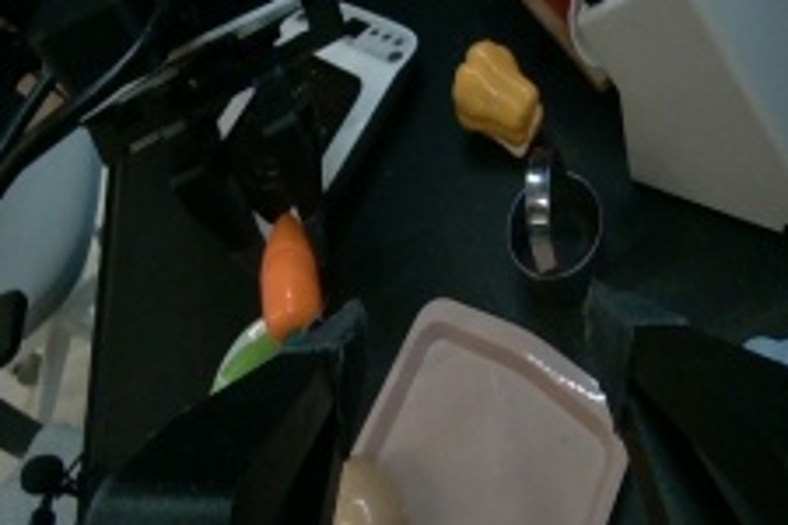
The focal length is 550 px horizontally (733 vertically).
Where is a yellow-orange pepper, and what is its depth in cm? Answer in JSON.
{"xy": [492, 99], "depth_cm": 37.6}
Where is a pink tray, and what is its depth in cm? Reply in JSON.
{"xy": [506, 460], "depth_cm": 31.8}
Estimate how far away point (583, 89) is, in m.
0.398
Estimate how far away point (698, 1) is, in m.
0.241
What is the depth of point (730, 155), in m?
0.287
